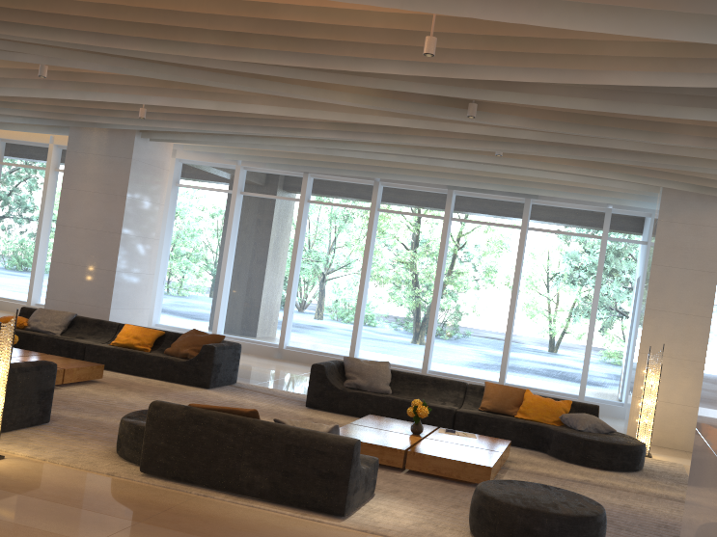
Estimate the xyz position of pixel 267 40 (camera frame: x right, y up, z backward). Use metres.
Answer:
(-0.78, 1.97, -7.44)

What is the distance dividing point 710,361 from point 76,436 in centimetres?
554

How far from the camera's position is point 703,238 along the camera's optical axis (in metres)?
11.7

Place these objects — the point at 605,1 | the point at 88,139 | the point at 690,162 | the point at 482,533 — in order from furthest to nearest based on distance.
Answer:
the point at 88,139
the point at 690,162
the point at 482,533
the point at 605,1

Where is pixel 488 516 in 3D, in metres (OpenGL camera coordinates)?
(0.91, -1.73, -5.90)

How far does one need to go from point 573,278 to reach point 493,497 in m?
9.35

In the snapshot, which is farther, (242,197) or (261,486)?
(242,197)

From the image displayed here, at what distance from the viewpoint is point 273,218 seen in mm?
16362

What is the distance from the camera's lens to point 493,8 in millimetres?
5461

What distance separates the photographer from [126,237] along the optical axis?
567 inches

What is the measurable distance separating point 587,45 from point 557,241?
8673mm

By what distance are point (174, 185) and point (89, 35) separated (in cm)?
898

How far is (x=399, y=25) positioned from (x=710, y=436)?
4.29m

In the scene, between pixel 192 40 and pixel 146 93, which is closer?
pixel 192 40

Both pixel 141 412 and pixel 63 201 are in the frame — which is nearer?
pixel 141 412

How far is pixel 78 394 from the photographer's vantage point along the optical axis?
9.54 m

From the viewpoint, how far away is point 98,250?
14344mm

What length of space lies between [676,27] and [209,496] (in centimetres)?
452

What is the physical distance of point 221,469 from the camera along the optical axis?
636 cm

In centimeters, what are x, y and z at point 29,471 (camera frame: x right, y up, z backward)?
(-240, -149, -631)

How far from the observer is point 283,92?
877 centimetres

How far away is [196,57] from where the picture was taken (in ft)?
26.7

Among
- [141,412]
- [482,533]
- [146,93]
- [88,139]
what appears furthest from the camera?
[88,139]
